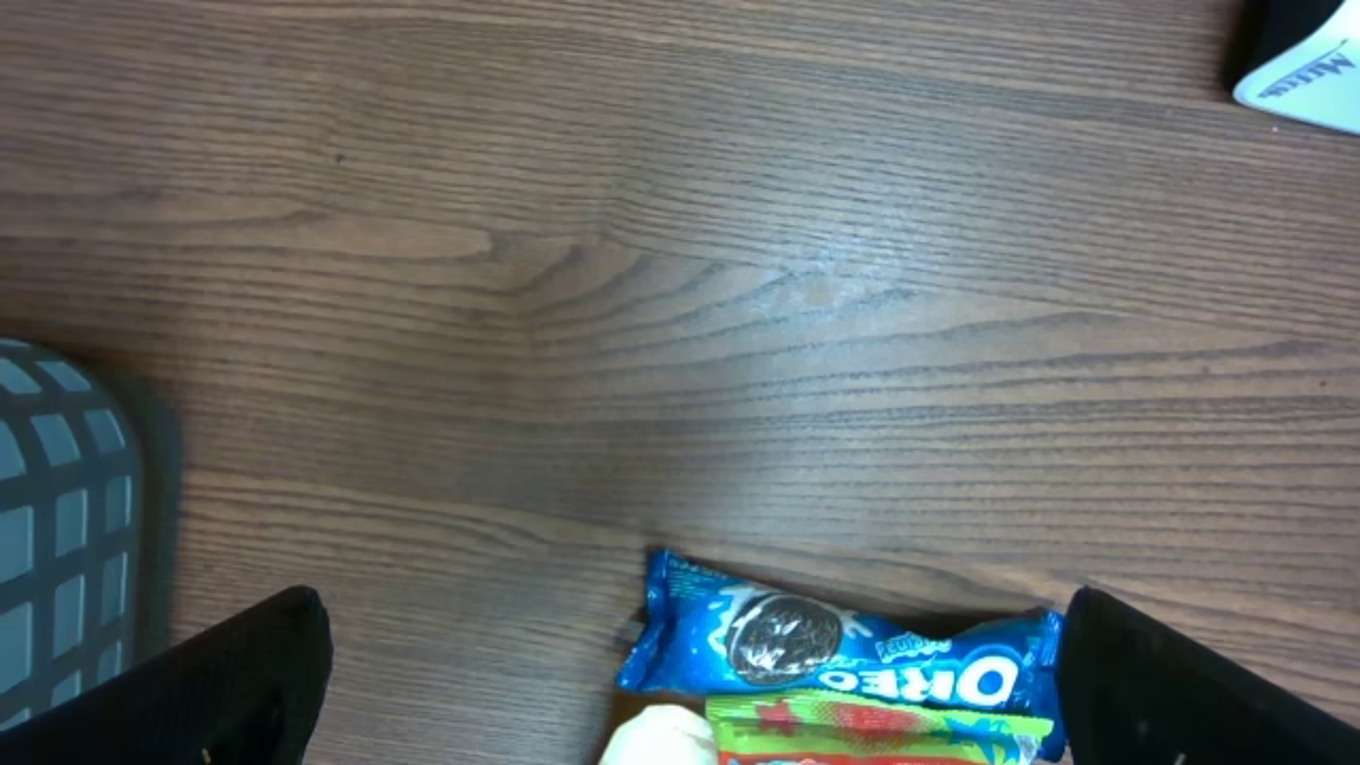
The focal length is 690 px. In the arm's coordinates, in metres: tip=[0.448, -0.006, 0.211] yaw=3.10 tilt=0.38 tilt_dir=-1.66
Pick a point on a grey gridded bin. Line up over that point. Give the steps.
Grey gridded bin: at (69, 438)
Spot straight below the gripper: (673, 423)
Gap right in the picture ≈ -0.208 m
Gap up in the picture ≈ 0.002 m
Picture right, in the arm's axes = (cos(yaw), sin(yaw)) = (cos(3.10), sin(3.10)) = (-0.999, 0.042)
Picture up, in the arm's axes = (-sin(yaw), cos(yaw)) = (-0.042, -0.999)
Move = gap right × picture right + gap up × picture up = -0.208 × (-0.999, 0.042) + 0.002 × (-0.042, -0.999) = (0.208, -0.011) m
New position = tip + move = (0.448, -0.006) + (0.208, -0.011) = (0.656, -0.017) m
Distance to move = √(0.208² + (-0.011)²) = 0.208 m
Lined up already (within 0.02 m)? 0.208 ≥ 0.02, so no
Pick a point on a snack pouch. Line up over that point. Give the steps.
Snack pouch: at (738, 638)
Spot straight below the gripper: (673, 423)
Gap right in the picture ≈ 0.027 m
Gap up in the picture ≈ -0.082 m
Picture right, in the arm's axes = (cos(yaw), sin(yaw)) = (cos(3.10), sin(3.10)) = (-0.999, 0.042)
Picture up, in the arm's axes = (-sin(yaw), cos(yaw)) = (-0.042, -0.999)
Move = gap right × picture right + gap up × picture up = 0.027 × (-0.999, 0.042) + (-0.082) × (-0.042, -0.999) = (-0.024, 0.083) m
New position = tip + move = (0.448, -0.006) + (-0.024, 0.083) = (0.424, 0.077) m
Distance to move = √((-0.024)² + 0.083²) = 0.086 m
Lined up already (within 0.02 m)? 0.086 ≥ 0.02, so no
